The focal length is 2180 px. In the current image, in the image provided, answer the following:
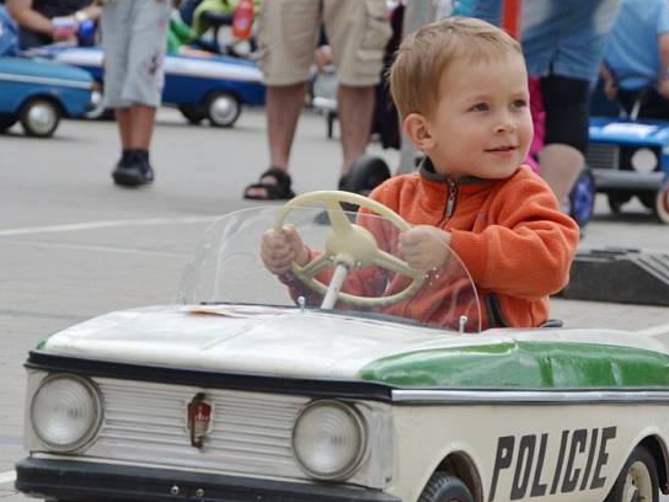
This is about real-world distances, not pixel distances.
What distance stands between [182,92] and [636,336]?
15977 millimetres

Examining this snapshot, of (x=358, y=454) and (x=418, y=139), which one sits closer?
(x=358, y=454)

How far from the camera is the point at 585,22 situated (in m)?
10.1

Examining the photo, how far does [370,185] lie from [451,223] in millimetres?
5916

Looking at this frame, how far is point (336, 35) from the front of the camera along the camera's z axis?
1255 cm

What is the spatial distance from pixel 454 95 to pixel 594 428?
78cm

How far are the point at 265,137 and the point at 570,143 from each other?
10.1 metres

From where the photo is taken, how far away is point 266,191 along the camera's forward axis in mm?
12551

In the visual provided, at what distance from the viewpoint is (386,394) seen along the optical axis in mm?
3884

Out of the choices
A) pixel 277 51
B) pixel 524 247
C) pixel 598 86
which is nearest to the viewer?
pixel 524 247

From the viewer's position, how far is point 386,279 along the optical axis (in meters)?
4.50

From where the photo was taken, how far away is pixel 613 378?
4.76 m

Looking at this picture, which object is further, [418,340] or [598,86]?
[598,86]

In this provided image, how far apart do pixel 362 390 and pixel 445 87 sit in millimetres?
1050

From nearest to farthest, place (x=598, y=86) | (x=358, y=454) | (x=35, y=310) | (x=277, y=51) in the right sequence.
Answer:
1. (x=358, y=454)
2. (x=35, y=310)
3. (x=277, y=51)
4. (x=598, y=86)

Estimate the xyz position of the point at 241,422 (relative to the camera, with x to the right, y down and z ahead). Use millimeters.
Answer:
(-168, 311, 3944)

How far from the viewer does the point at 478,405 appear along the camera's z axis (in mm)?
4196

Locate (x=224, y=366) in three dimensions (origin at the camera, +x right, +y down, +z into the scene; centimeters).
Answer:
(-20, 21, 394)

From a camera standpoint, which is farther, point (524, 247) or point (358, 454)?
point (524, 247)

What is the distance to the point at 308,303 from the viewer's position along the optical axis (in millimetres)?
4558

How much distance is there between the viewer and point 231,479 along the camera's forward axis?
3.91m

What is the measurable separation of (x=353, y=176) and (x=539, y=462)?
6.14 meters

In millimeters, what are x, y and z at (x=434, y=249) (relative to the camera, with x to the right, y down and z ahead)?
(206, -4, 4465)
